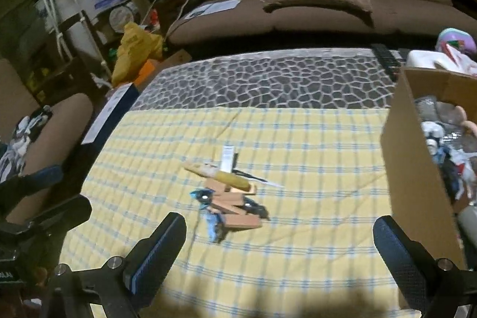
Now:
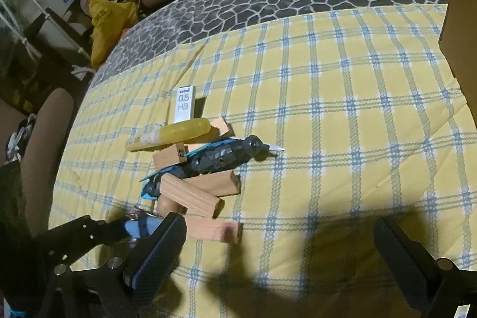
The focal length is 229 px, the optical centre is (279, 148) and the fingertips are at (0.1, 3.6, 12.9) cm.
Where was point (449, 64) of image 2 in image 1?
[381, 151]
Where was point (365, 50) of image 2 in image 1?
[335, 139]
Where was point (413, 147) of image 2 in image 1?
[349, 193]
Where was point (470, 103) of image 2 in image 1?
[388, 174]
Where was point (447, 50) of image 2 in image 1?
[383, 143]
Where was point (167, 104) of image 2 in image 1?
[212, 148]
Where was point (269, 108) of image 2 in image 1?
[278, 164]
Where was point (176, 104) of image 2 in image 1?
[222, 154]
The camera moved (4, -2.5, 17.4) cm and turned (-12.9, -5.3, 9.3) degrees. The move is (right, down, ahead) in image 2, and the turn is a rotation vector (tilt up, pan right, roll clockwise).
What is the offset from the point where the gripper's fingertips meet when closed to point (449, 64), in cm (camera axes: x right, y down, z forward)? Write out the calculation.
In image 1: (381, 151)
Lens distortion: too large to triangulate
Depth by eye ≈ 16.2 cm
Right of the camera ≈ 16.1 cm
Down from the camera ≈ -8.1 cm
From the fingertips = (right, down, depth) − fingertips = (16.1, -8.1, 16.2) − (0.1, 3.6, 12.9) = (16.0, -11.7, 3.3) cm
Between the fingers? no
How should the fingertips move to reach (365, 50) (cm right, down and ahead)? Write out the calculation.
In image 1: (335, 139)
Lens distortion: too large to triangulate
Depth by eye ≈ 19.8 cm
Right of the camera ≈ 8.4 cm
Down from the camera ≈ -9.6 cm
From the fingertips = (right, down, depth) − fingertips = (8.4, -9.6, 19.8) − (0.1, 3.6, 12.9) = (8.3, -13.2, 6.9) cm
Between the fingers? no
